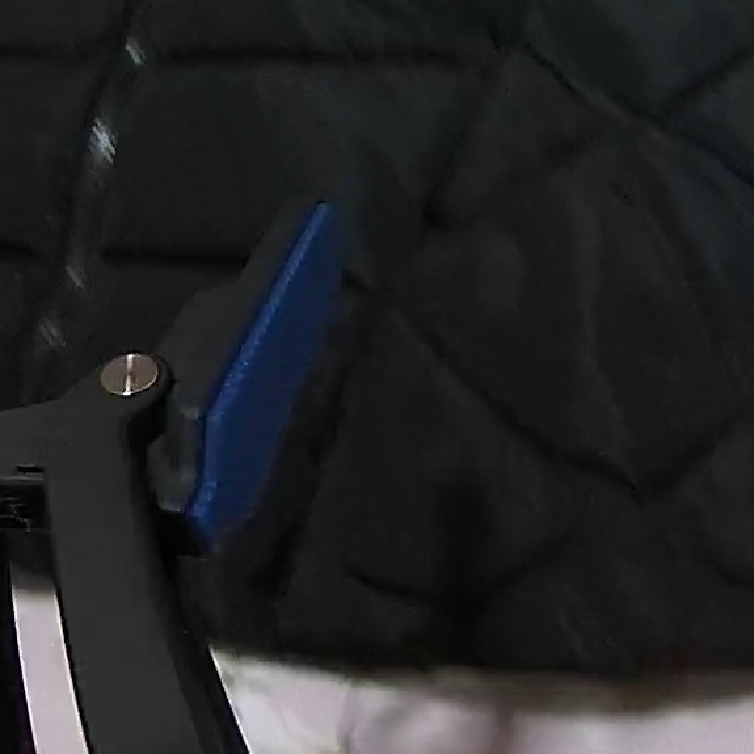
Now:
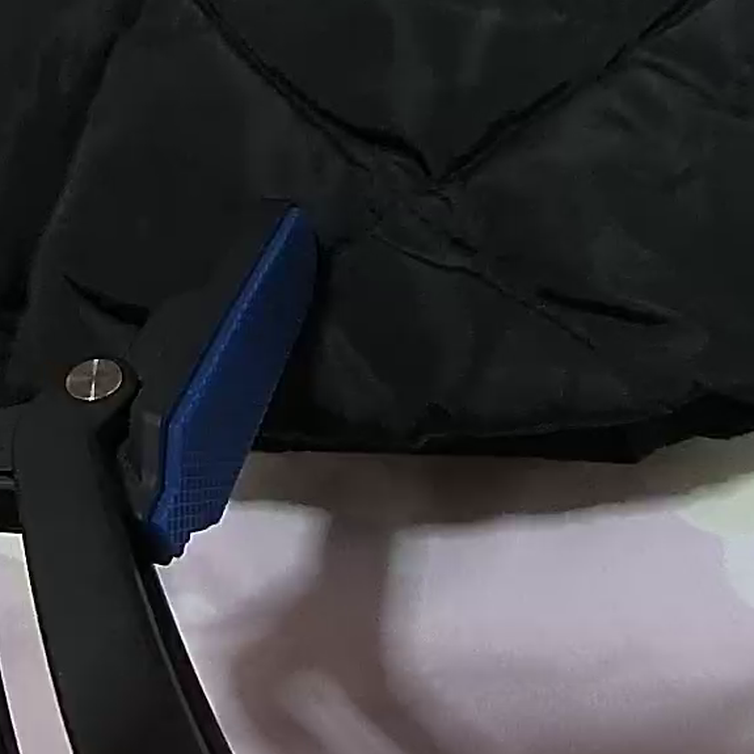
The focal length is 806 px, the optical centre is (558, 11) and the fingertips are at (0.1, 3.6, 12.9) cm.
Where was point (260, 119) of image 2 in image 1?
[491, 445]
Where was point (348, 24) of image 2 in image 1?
[559, 368]
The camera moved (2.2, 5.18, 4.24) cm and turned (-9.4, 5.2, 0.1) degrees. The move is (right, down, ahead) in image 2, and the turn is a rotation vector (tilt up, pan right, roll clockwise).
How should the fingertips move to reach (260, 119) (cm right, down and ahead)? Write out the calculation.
In image 1: (491, 445)
Lens distortion: too large to triangulate
Depth by eye ≈ 13.6 cm
Right of the camera ≈ -5.3 cm
Down from the camera ≈ 1.9 cm
From the fingertips = (right, down, depth) - fingertips = (-5.3, 1.9, 13.6) - (0.1, 3.6, 12.9) = (-5.4, -1.7, 0.7) cm
Between the fingers? no
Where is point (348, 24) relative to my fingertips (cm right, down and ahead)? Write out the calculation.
In image 1: (559, 368)
Lens distortion: too large to triangulate
Depth by eye ≈ 14.3 cm
Right of the camera = (x - centre x) * depth / focal length = (348 - 558) * 14.3 / 806 = -3.7 cm
Down from the camera = (y - centre y) * depth / focal length = (24 - 11) * 14.3 / 806 = 0.2 cm
From the fingertips = (right, down, depth) - fingertips = (-3.7, 0.2, 14.3) - (0.1, 3.6, 12.9) = (-3.8, -3.4, 1.4) cm
Between the fingers? no
